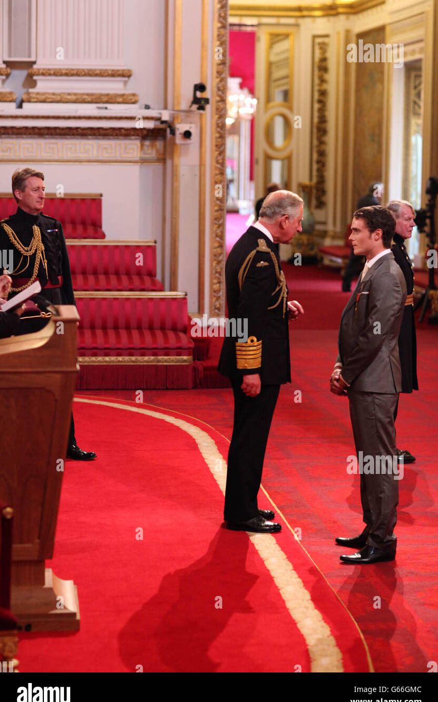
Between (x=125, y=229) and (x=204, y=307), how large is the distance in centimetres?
109

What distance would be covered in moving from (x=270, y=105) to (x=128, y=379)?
11005mm

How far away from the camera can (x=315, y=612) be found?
3332 millimetres

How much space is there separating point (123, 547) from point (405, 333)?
2.04 meters

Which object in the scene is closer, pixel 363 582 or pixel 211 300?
pixel 363 582

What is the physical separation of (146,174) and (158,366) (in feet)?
9.13

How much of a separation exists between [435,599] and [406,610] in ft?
0.56

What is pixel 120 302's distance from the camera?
24.8 ft

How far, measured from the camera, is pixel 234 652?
118 inches

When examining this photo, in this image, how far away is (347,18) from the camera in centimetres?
1657

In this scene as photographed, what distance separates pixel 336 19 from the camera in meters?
16.7

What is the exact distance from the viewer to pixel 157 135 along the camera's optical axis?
9.26 metres

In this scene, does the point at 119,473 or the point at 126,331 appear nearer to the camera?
the point at 119,473

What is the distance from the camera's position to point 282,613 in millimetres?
3318

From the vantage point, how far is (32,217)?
16.4 feet

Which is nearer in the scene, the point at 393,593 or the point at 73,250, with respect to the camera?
the point at 393,593

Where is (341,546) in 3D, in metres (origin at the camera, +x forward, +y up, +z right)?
(4.11, -0.84, 0.52)

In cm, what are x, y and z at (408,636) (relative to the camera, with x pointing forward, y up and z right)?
(325, -97, 64)

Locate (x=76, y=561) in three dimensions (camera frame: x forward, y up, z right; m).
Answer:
(3.71, -0.82, -0.55)

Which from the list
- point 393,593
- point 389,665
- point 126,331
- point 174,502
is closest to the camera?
point 389,665

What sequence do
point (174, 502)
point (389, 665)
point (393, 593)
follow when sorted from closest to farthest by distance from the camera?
point (389, 665) < point (393, 593) < point (174, 502)

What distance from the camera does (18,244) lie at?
496 centimetres

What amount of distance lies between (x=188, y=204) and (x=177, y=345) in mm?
2338
